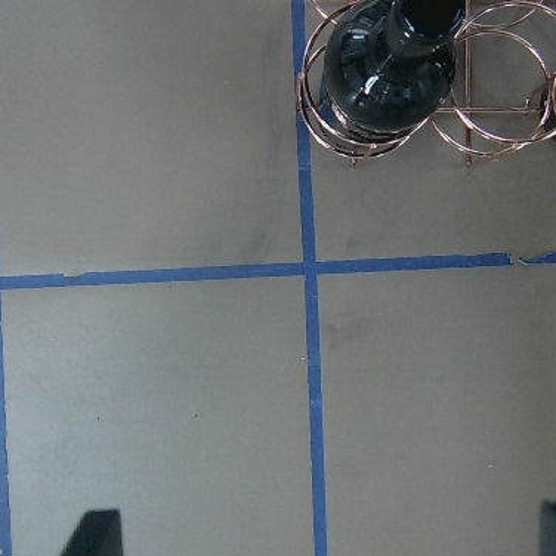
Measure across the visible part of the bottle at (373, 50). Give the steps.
True size ≈ 6.8 cm
Opposite edges: (328, 43), (455, 64)
Apparent size = √((455 - 328)² + (64 - 43)²) = 129 px
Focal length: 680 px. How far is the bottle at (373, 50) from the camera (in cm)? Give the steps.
Depth = focal length · true size / apparent size = 680 · 6.8 / 129 = 35.8 cm
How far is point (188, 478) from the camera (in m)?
0.527
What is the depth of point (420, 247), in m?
0.523
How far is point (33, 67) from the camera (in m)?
0.523
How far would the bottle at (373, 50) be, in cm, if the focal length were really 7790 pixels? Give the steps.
Depth = focal length · true size / apparent size = 7790 · 6.8 / 129 = 410.6 cm
